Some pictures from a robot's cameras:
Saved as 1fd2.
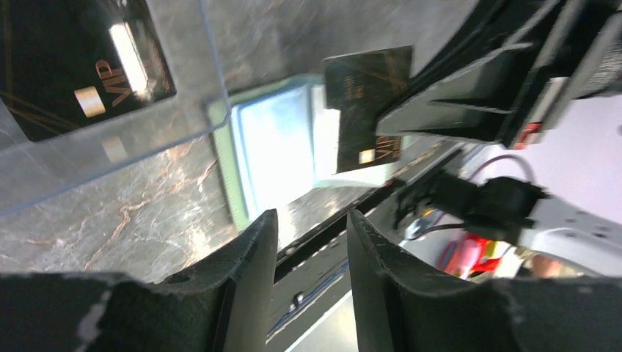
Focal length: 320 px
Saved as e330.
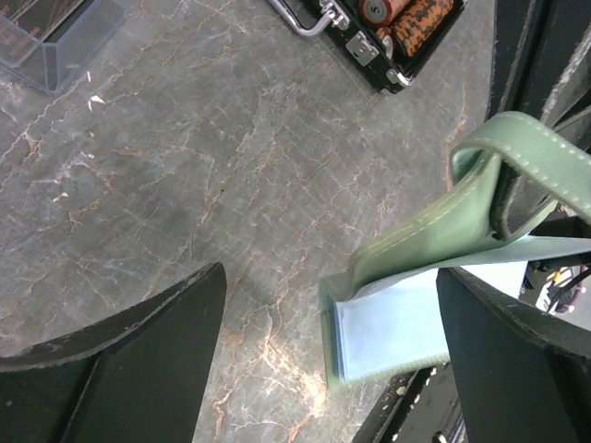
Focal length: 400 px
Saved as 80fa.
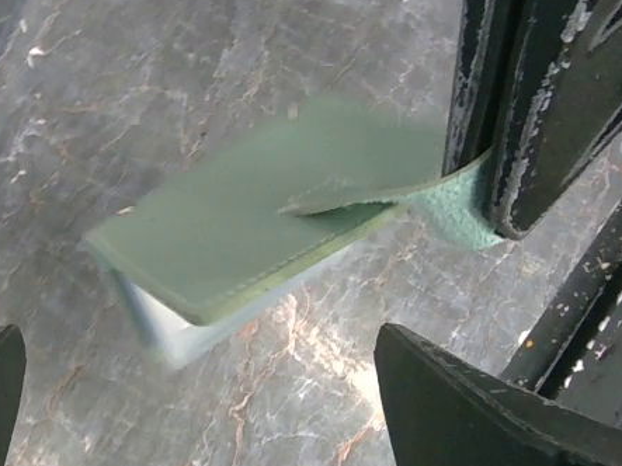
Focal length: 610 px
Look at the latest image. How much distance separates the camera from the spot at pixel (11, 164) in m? The distance from the camera to the spot at pixel (11, 164) comes out to 0.316m.
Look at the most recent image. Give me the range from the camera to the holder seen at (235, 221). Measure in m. The photo places the holder seen at (235, 221) at a depth of 0.164m.
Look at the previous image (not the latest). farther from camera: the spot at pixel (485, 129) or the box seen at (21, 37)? Seen from the camera, of the spot at pixel (485, 129) and the box seen at (21, 37) the further one is the box seen at (21, 37).
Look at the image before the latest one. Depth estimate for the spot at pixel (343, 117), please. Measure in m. The spot at pixel (343, 117) has a depth from the camera of 0.399m.
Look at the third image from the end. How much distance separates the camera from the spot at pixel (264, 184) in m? As far as I can tell, the spot at pixel (264, 184) is 0.255m from the camera.
